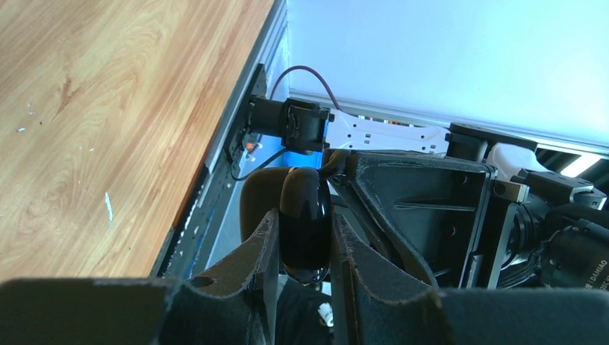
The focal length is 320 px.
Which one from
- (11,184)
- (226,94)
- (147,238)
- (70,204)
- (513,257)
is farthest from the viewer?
(226,94)

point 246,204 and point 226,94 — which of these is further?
point 226,94

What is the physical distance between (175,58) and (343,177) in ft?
0.833

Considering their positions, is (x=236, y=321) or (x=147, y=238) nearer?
(x=236, y=321)

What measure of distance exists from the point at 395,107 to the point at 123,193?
0.780 m

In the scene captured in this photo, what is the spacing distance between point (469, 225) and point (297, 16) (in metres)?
0.693

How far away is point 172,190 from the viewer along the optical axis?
364 millimetres

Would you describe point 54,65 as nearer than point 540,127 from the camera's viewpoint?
Yes

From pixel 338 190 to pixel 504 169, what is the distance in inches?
13.39

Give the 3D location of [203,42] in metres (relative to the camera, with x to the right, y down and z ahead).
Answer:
(-0.116, -0.150, 0.373)

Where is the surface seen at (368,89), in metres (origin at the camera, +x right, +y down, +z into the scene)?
(0.173, -0.224, 0.877)

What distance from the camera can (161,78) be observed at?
305 mm

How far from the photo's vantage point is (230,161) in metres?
0.534

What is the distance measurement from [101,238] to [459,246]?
0.266 m

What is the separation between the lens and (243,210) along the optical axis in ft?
0.531

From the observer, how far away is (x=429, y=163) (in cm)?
15.8

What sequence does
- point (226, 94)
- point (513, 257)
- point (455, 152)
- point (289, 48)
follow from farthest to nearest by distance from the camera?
1. point (289, 48)
2. point (455, 152)
3. point (226, 94)
4. point (513, 257)

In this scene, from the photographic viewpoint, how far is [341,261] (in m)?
0.094

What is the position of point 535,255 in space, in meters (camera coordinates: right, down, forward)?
(0.157, 0.056, 0.214)

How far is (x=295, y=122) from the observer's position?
1.725 ft

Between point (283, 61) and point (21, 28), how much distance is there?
655 millimetres

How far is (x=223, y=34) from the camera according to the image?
421 millimetres

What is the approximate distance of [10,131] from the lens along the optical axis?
17.6cm
